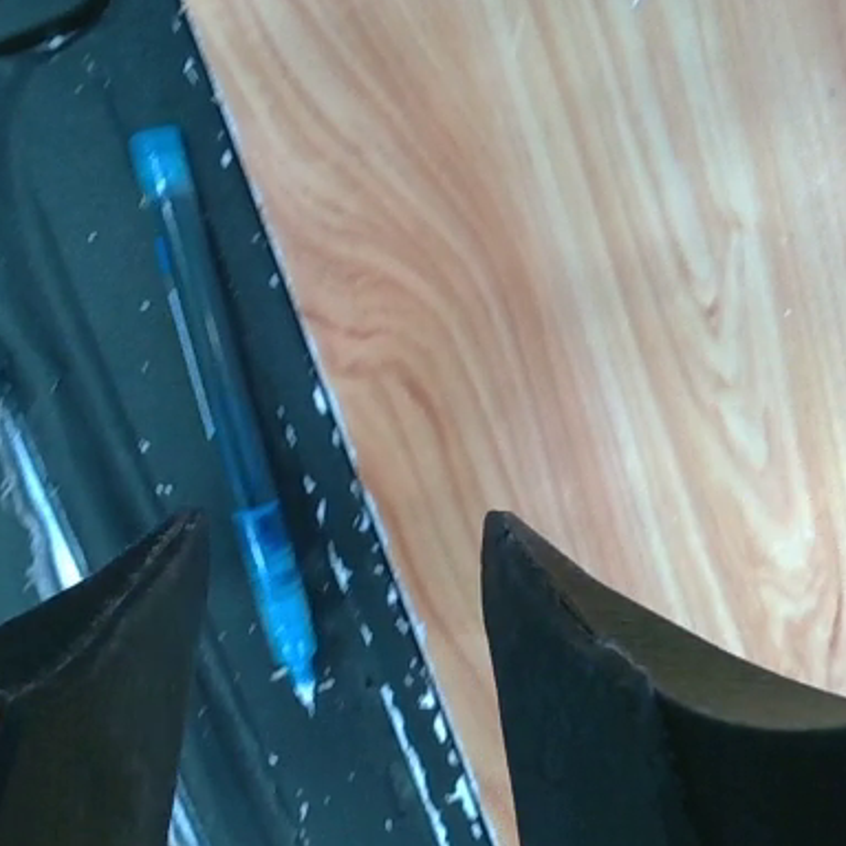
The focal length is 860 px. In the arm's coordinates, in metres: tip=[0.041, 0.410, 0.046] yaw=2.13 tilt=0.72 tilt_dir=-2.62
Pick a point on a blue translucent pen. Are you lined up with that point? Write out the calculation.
Blue translucent pen: pixel (159, 148)
Where the gripper would land if lowered vertically: (314, 488)
Error right in the image ≈ -0.029 m
Error up in the image ≈ 0.069 m
Image right, in the arm's axes = (cos(yaw), sin(yaw)) = (cos(2.13), sin(2.13)) = (-0.531, 0.848)
Image up, in the arm's axes = (-sin(yaw), cos(yaw)) = (-0.848, -0.531)
Move = error right × image right + error up × image up = -0.029 × (-0.531, 0.848) + 0.069 × (-0.848, -0.531) = (-0.043, -0.061) m
Target = tip + move = (0.041, 0.410) + (-0.043, -0.061) = (-0.002, 0.349) m
Length of the move = √((-0.043)² + (-0.061)²) = 0.075 m
Lined up (within 0.02 m)? 0.075 ≥ 0.02, so no
